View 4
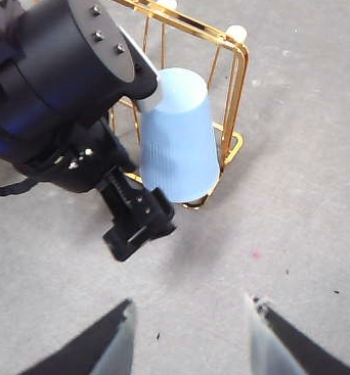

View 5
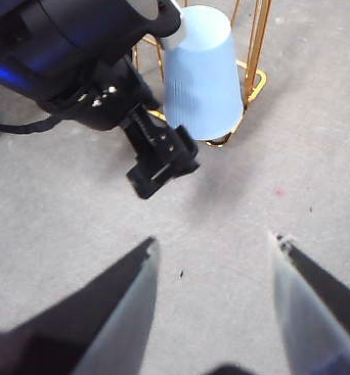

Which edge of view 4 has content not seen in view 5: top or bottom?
Top
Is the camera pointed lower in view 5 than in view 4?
Yes
